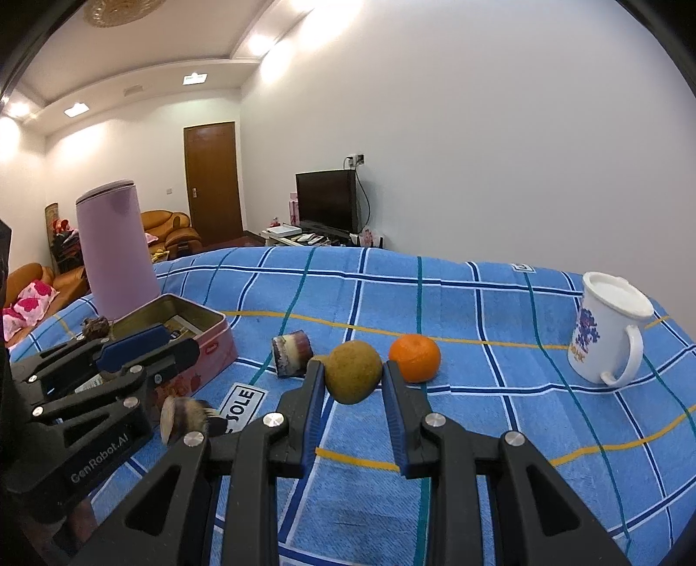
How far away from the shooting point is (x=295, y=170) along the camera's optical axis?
7.862ft

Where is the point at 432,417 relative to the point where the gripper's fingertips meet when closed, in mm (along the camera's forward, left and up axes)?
(-52, -25, -1)

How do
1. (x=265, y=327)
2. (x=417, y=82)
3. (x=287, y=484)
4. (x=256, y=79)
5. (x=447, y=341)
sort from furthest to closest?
(x=256, y=79), (x=417, y=82), (x=265, y=327), (x=447, y=341), (x=287, y=484)

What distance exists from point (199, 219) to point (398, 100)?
11.849ft

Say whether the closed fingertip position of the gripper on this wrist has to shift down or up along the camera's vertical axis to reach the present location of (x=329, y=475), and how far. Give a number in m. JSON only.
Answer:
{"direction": "down", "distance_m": 0.078}

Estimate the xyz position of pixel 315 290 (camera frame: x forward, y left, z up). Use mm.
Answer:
(345, 46, 12)

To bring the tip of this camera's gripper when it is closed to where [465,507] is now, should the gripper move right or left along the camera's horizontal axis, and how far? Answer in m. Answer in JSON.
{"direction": "right", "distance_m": 0.024}

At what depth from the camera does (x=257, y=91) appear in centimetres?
266.3

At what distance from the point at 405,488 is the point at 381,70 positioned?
1950 mm

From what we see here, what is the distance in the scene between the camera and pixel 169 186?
124.39 inches

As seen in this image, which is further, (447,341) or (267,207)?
(267,207)

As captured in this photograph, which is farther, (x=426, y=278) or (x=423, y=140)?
(x=423, y=140)

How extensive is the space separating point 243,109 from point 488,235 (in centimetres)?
411.7

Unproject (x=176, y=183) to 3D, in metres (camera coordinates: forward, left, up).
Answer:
(3.211, 2.698, 1.809)

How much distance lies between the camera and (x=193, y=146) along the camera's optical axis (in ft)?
10.323

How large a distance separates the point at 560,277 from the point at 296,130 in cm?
261.4

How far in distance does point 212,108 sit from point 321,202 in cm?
331.9

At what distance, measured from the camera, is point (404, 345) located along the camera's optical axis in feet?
0.748

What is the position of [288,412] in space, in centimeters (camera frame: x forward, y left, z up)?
(8.4, 2.1, -3.8)

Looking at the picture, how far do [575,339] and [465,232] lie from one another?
1.157 meters

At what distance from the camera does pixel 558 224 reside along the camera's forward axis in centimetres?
84.5

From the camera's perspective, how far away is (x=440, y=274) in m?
0.327

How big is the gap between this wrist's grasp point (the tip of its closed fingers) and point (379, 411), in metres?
0.090

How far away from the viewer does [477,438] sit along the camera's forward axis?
0.068 metres

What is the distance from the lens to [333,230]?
1.900m

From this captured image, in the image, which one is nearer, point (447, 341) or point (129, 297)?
point (447, 341)

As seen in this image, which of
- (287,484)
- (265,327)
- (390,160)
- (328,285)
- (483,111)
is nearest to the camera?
(287,484)
